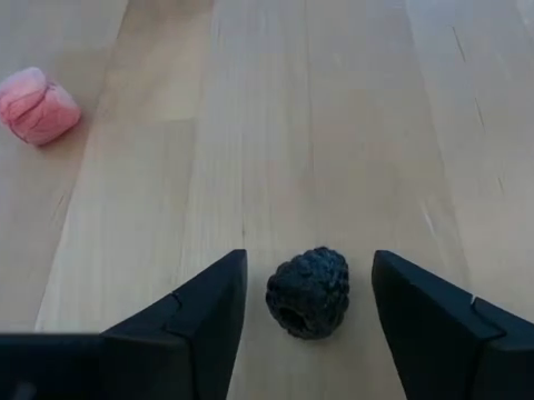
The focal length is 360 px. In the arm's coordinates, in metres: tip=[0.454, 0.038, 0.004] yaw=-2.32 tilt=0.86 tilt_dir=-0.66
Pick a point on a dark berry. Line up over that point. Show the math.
Dark berry: pixel (308, 291)
Where the gripper would land: (313, 266)
Offset right in the image ≈ -0.002 m
Offset up in the image ≈ -0.010 m
Image right, in the arm's axes = (cos(yaw), sin(yaw)) = (cos(-2.32), sin(-2.32)) = (-0.681, -0.732)
Image up, in the arm's axes = (-sin(yaw), cos(yaw)) = (0.732, -0.681)
Move = offset right × image right + offset up × image up = -0.002 × (-0.681, -0.732) + (-0.010) × (0.732, -0.681) = (-0.006, 0.008) m
New position = tip + move = (0.454, 0.038) + (-0.006, 0.008) = (0.448, 0.046) m
Length of the move = √((-0.006)² + 0.008²) = 0.010 m
Already lined up (within 0.02 m)? 0.010 < 0.02, so yes
